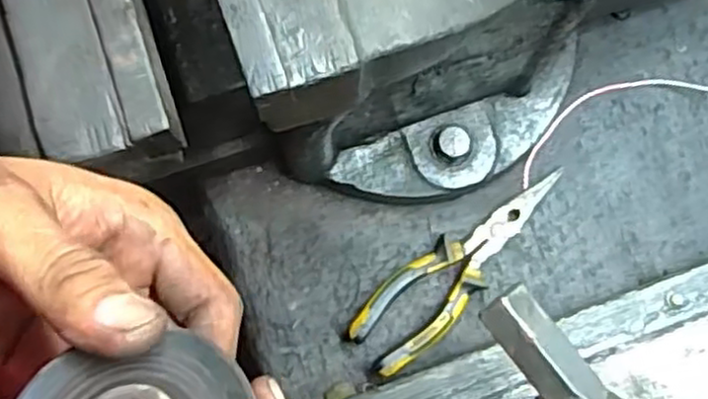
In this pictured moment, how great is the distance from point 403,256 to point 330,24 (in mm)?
282

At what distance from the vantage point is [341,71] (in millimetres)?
289

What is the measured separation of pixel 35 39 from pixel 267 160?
27.3cm

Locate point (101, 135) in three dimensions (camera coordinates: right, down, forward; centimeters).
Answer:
(-9.6, -2.4, 28.1)

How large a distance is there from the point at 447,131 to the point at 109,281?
336mm

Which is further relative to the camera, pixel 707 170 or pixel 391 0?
pixel 707 170

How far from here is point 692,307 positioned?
1.686 feet

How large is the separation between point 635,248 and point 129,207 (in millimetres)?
416

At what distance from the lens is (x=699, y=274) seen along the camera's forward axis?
0.519 m

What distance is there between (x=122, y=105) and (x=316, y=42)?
3.05 inches

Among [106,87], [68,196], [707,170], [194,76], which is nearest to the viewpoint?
[68,196]

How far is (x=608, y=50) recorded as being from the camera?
57.5cm

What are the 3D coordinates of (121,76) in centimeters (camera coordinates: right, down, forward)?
(-8.8, -4.7, 28.3)

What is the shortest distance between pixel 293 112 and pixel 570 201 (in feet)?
1.017

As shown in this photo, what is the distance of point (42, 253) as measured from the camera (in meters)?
0.212

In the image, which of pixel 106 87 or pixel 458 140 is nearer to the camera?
pixel 106 87

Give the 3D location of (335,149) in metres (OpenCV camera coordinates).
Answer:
(-0.013, -0.035, 0.514)

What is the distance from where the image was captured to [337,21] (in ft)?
0.954

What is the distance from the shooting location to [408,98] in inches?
18.33

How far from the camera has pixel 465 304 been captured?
524 millimetres

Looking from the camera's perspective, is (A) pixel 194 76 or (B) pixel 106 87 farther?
(A) pixel 194 76

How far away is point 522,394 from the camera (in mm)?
498

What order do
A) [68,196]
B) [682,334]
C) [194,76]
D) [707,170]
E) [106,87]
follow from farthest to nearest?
[707,170] > [682,334] > [194,76] > [106,87] > [68,196]
